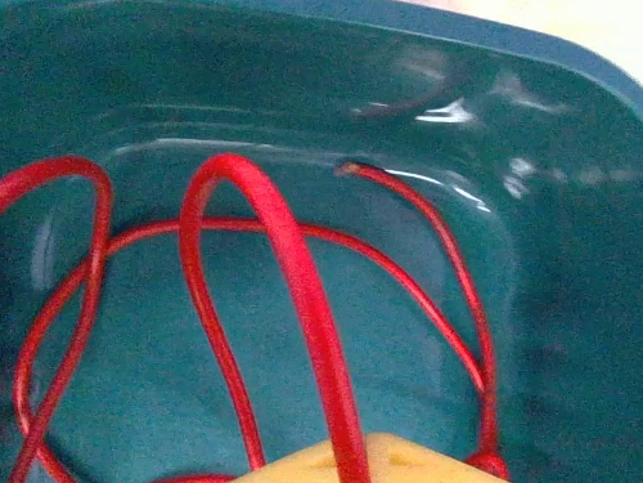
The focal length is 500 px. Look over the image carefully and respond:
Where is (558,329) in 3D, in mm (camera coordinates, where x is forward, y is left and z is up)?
(136, -67, -25)

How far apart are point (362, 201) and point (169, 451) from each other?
0.09 m

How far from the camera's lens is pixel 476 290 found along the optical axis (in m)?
0.15

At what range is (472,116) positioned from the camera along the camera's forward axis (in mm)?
116

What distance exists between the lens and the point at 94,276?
132mm

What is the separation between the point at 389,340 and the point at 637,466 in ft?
0.23

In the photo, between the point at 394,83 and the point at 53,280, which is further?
the point at 53,280

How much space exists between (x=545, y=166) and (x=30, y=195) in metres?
0.12

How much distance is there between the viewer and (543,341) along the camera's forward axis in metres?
0.14

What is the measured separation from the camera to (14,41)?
0.263 ft

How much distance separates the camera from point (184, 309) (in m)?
0.14

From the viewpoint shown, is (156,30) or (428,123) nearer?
(156,30)

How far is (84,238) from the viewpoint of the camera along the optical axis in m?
0.13

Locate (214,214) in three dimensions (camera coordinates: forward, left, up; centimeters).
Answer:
(13.9, 2.9, 0.7)

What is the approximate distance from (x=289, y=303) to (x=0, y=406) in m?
0.07

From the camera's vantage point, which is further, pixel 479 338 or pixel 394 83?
pixel 479 338

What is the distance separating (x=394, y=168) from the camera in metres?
0.15

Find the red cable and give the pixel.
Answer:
(314, 326)
